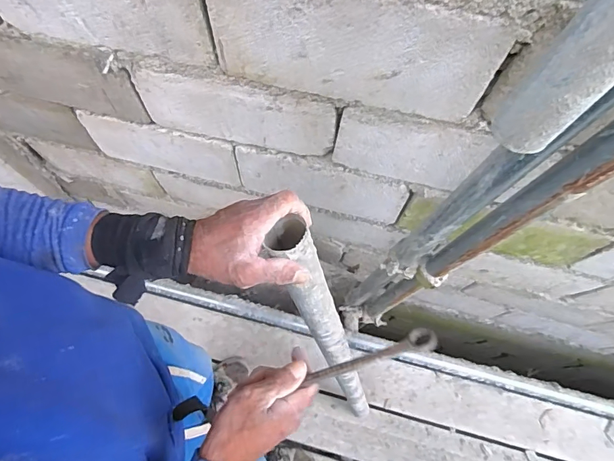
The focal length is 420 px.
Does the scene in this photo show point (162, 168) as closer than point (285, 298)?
Yes

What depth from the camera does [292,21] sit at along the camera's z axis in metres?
0.550

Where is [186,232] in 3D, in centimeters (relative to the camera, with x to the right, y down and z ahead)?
(-11.7, 0.1, 39.3)

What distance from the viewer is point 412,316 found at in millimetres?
1821

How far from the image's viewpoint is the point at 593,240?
89.5cm

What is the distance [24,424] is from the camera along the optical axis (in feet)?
0.831

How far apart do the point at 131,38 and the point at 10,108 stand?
0.542 m

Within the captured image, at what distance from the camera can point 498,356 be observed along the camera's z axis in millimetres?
1994

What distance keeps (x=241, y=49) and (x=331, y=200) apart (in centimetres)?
46.8

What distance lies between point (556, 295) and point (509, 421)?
1.322ft

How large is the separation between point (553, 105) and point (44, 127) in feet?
3.663

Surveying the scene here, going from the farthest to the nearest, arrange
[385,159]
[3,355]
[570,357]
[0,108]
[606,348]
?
[570,357] → [606,348] → [0,108] → [385,159] → [3,355]

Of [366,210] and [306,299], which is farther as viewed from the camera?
[366,210]

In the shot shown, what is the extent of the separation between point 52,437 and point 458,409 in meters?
1.255

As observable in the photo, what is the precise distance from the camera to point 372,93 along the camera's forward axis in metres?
0.647

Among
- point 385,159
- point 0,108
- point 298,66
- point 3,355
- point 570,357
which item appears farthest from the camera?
point 570,357

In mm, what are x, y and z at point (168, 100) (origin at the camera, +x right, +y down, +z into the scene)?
(-270, -252, 786)

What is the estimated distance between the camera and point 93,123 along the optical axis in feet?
3.057

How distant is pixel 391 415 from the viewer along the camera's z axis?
4.229ft

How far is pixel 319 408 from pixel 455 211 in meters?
0.873

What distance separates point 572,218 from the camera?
2.724ft

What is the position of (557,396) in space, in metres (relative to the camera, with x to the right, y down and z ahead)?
(0.750, 0.502, 1.324)

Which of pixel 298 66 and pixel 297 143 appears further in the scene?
pixel 297 143
